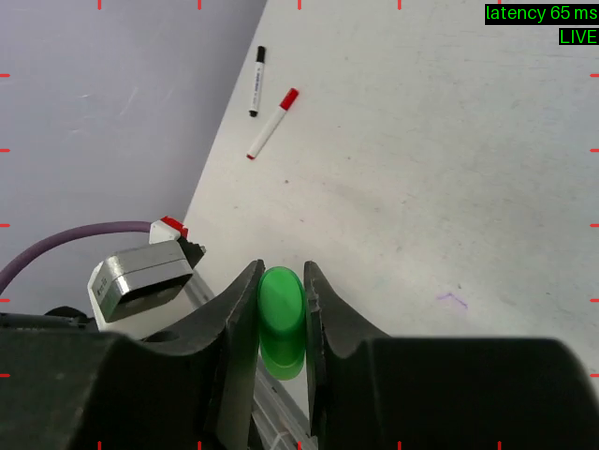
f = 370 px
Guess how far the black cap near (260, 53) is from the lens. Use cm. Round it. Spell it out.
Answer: Sixty centimetres.
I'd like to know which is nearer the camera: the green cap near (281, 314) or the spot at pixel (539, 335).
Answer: The green cap near (281, 314).
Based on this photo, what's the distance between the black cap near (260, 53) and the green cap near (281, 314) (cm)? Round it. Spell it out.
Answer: Fifty-eight centimetres.
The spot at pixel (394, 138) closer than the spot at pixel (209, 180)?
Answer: Yes.
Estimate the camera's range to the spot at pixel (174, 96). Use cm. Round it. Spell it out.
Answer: Sixty-six centimetres.
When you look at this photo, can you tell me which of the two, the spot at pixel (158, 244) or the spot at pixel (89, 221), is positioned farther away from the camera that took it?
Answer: The spot at pixel (89, 221).
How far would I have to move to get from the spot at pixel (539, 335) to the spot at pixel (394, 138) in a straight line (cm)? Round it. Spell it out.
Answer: Twenty-two centimetres.
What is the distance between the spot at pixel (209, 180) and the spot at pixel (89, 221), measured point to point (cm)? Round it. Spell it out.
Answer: Twenty-three centimetres.
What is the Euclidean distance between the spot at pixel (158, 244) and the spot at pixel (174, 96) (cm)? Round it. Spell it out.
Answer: Fifty-five centimetres.
